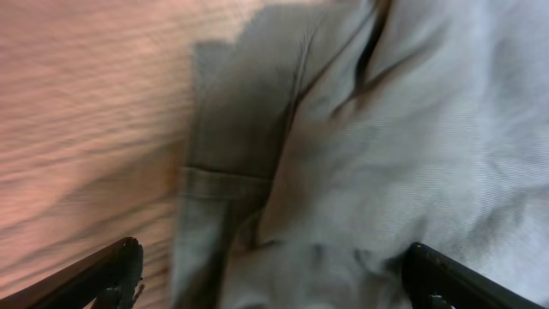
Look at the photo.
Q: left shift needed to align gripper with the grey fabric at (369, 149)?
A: No.
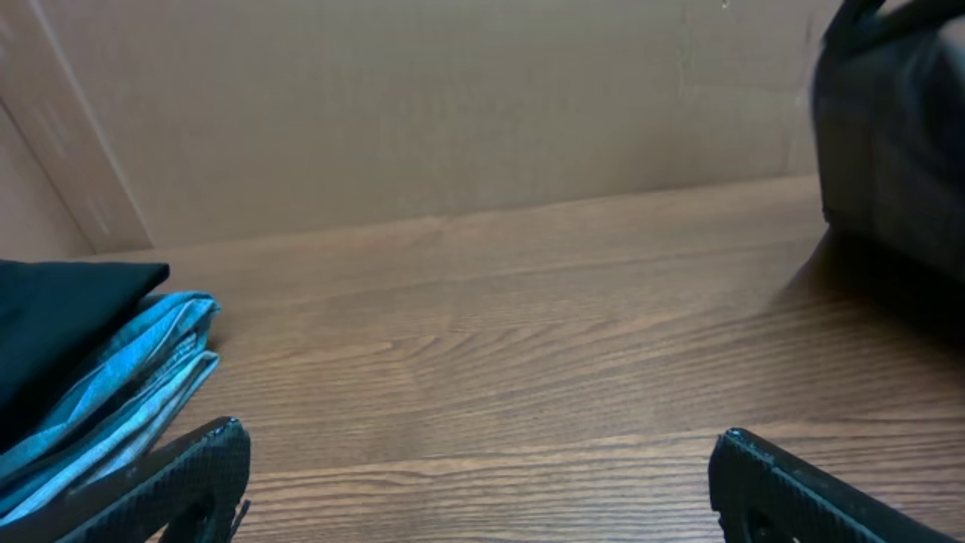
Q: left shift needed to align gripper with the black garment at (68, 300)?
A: Yes.
